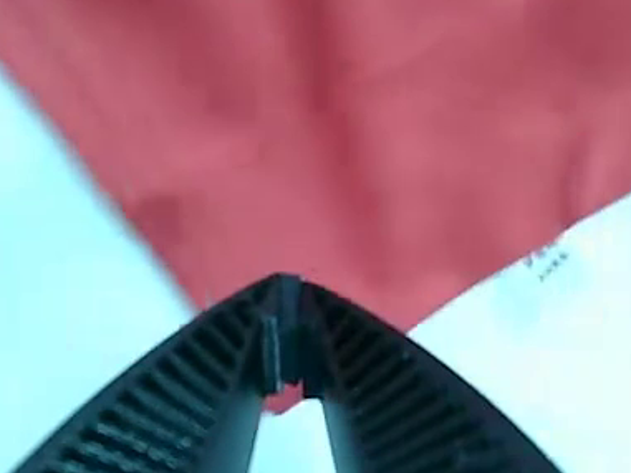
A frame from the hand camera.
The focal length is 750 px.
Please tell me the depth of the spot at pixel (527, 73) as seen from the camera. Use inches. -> Approximately 6.4 in
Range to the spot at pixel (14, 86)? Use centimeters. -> Approximately 17.7 cm
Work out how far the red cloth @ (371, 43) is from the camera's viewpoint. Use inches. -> Approximately 6.4 in
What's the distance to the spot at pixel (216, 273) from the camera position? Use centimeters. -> Approximately 18.9 cm
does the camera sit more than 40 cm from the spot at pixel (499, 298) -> No
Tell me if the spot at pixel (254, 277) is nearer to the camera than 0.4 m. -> Yes
